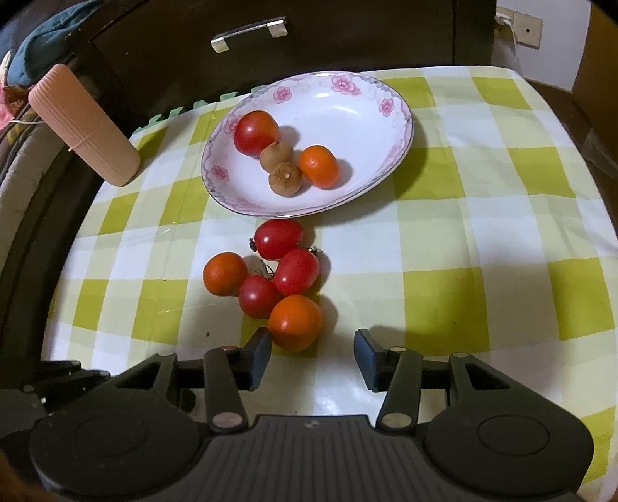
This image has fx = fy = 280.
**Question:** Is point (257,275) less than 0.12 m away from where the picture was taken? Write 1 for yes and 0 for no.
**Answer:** 0

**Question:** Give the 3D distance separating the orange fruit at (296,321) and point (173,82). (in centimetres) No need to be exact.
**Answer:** 37

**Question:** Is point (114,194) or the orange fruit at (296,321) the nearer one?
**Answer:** orange fruit at (296,321)

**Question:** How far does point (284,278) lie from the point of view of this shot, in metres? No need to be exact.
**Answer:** 0.18

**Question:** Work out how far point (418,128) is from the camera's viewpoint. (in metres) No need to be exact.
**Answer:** 0.23

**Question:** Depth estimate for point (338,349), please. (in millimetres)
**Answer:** 176

